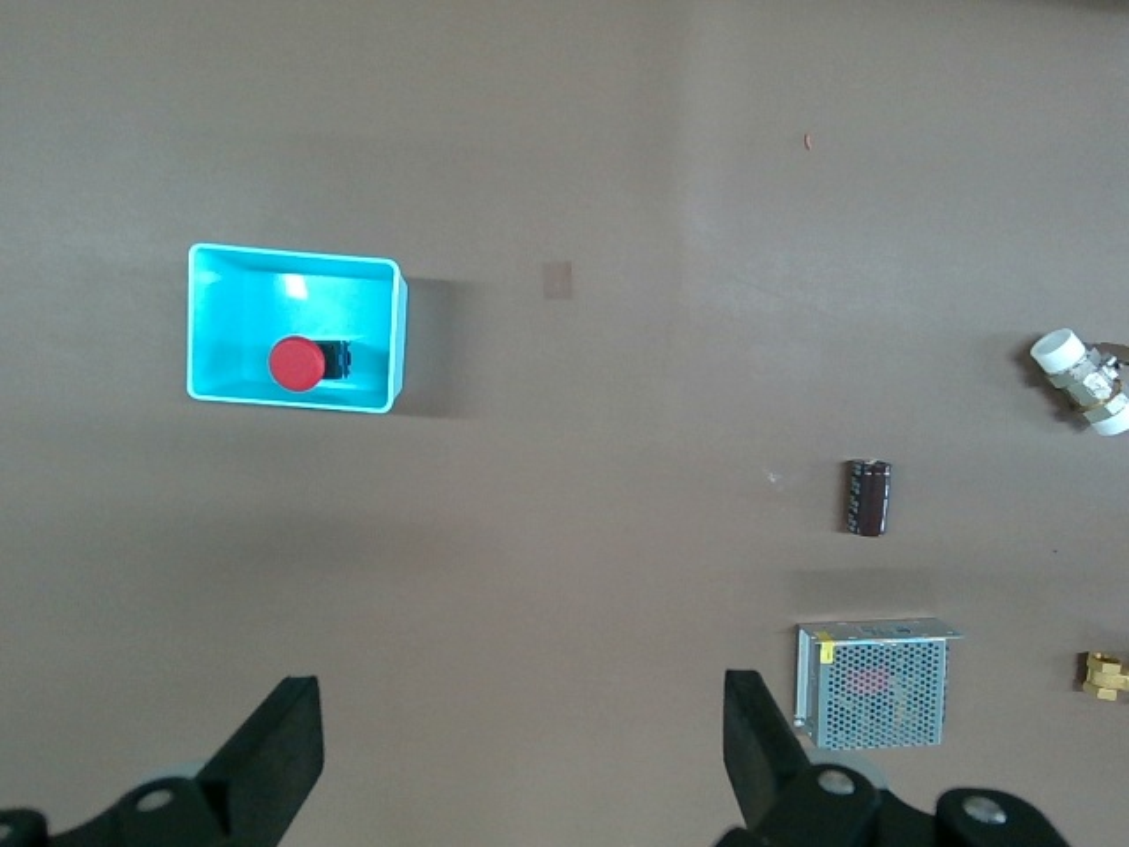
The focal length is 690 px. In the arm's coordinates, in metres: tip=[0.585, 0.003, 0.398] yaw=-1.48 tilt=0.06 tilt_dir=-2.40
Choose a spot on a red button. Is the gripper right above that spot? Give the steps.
Red button: at (297, 364)
Going straight down, the gripper lands at: (539, 438)
Offset right in the picture ≈ -0.166 m
Offset up in the picture ≈ 0.068 m
Picture right, in the arm's axes = (cos(yaw), sin(yaw)) = (cos(-1.48), sin(-1.48)) = (0.091, -0.996)
Picture up, in the arm's axes = (-sin(yaw), cos(yaw)) = (0.996, 0.091)
Move = offset right × picture right + offset up × picture up = -0.166 × (0.091, -0.996) + 0.068 × (0.996, 0.091) = (0.053, 0.172) m
New position = tip + move = (0.585, 0.003) + (0.053, 0.172) = (0.638, 0.175) m
Distance to move = √(0.053² + 0.172²) = 0.180 m
Lined up (within 0.02 m)? 0.180 ≥ 0.02, so no
